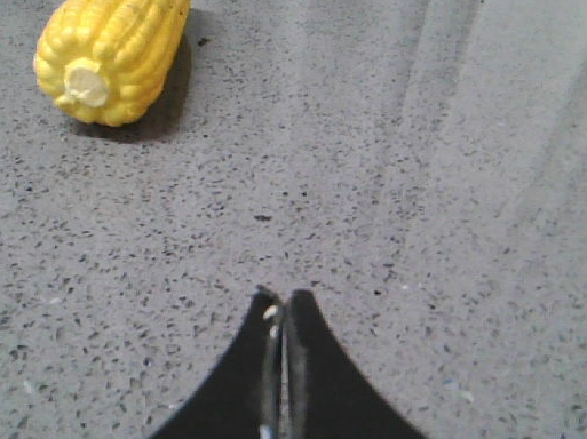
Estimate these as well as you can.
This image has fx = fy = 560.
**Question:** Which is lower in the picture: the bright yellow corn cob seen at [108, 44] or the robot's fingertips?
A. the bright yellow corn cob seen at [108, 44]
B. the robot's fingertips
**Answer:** B

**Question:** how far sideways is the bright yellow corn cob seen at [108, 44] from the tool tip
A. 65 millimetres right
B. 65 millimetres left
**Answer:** B

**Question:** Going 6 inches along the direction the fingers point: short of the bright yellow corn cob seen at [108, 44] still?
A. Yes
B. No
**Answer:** B

